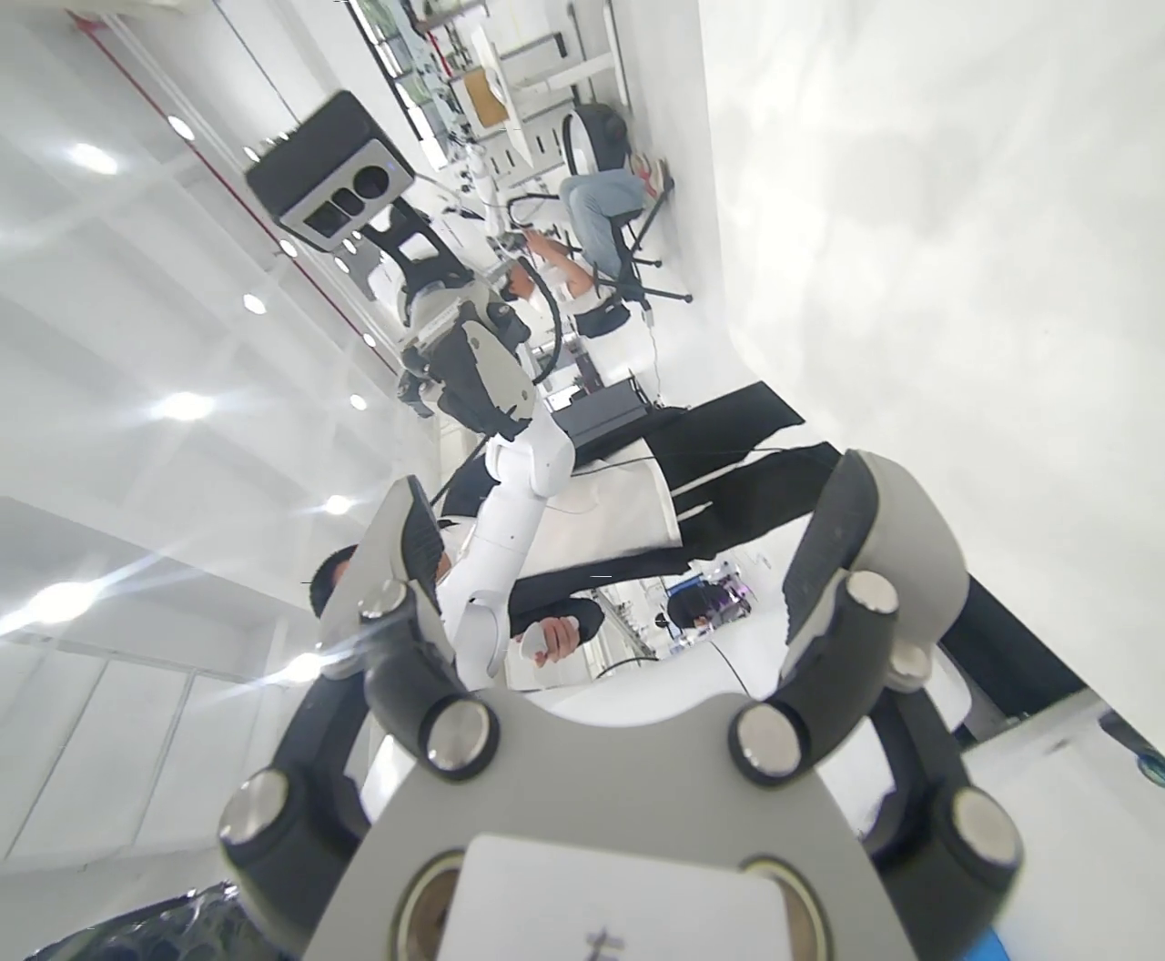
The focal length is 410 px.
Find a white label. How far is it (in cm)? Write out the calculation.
Position in the image: (528, 899)
Endpoints: (454, 897), (782, 897)
Apparent size = 782 − 454 = 328 px
Real size ≈ 3.5 cm
Depth = focal length × real size ÷ apparent size = 410 × 3.5 ÷ 328 = 4.4 cm
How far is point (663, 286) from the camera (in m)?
3.105
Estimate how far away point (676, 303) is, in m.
2.989
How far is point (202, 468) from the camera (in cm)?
378.7
